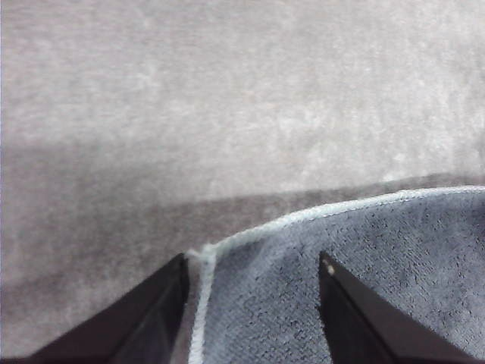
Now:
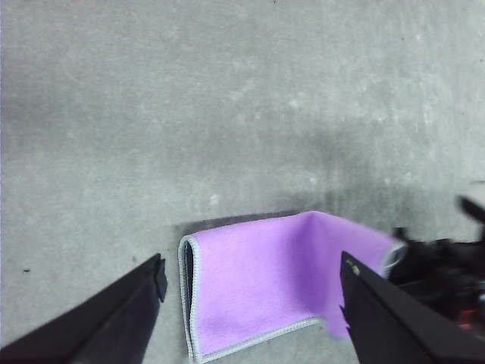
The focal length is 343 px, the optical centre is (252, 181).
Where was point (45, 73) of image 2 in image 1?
out of view
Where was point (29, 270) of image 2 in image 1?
out of view
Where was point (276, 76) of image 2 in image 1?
[357, 133]
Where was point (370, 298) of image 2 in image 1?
on the gripper
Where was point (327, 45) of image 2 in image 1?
[427, 60]
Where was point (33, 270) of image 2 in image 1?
out of view
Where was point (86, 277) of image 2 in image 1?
out of view
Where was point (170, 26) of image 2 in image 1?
[140, 62]
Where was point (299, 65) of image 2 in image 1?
[391, 104]
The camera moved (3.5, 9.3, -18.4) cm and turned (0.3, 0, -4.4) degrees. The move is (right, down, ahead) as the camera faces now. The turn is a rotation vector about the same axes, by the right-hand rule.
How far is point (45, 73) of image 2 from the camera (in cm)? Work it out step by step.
Match in image 1: out of view, so can't triangulate
Depth ~ 26.2 cm
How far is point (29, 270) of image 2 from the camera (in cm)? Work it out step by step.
Match in image 1: out of view, so can't triangulate
Depth ~ 24.6 cm
